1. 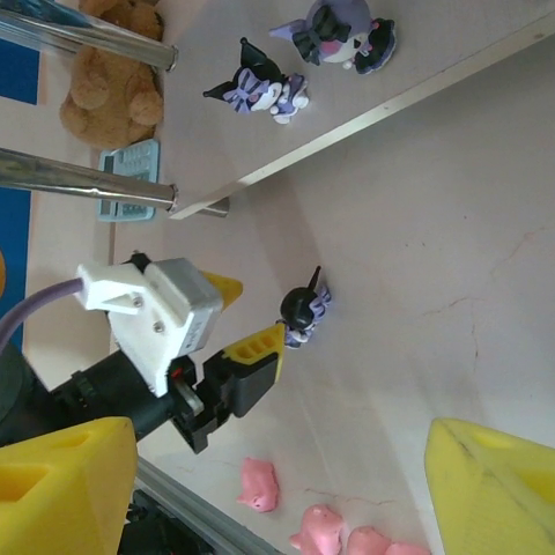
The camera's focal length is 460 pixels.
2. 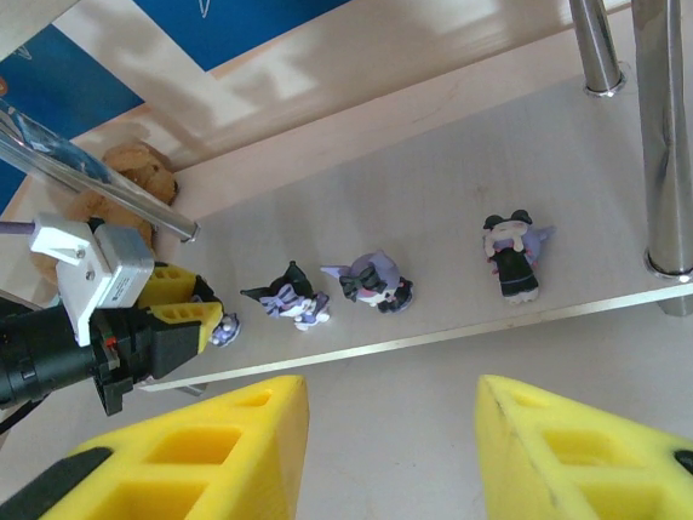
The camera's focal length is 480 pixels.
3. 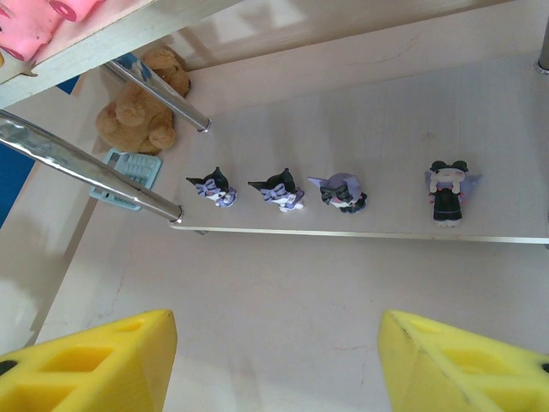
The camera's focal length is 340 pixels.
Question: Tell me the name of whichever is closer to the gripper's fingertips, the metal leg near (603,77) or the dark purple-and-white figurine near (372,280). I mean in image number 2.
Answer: The dark purple-and-white figurine

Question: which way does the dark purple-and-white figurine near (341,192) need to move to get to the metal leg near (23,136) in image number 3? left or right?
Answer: Left

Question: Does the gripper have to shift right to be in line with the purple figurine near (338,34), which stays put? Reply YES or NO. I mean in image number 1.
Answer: YES

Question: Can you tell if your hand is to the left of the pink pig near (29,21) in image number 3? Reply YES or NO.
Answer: NO

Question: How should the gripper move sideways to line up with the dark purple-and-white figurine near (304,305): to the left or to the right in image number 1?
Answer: Right

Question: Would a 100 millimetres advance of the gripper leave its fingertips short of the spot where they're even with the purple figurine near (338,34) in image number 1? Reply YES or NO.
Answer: YES

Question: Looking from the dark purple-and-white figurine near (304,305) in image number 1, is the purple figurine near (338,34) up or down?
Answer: Up

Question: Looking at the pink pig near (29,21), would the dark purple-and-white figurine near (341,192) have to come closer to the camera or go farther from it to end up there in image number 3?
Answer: Closer

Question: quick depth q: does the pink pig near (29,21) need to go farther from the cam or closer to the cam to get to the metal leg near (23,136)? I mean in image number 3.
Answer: Farther

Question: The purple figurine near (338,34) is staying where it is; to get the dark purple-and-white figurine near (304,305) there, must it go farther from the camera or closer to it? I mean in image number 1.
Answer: Closer

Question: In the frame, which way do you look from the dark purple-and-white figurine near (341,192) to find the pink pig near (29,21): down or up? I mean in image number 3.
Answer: Up

